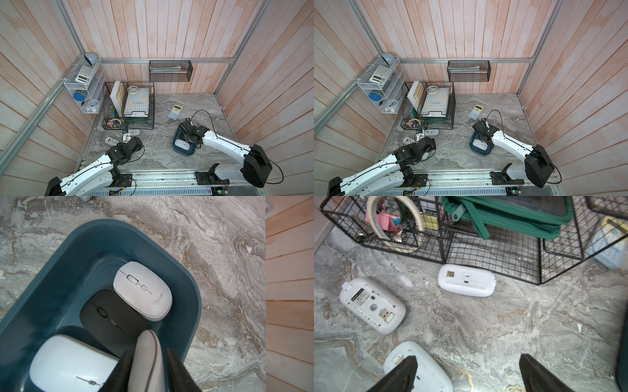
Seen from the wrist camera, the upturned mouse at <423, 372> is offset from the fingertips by 6 cm left.
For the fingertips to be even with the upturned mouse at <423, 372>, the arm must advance 3 cm.
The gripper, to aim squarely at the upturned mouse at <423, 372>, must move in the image down.
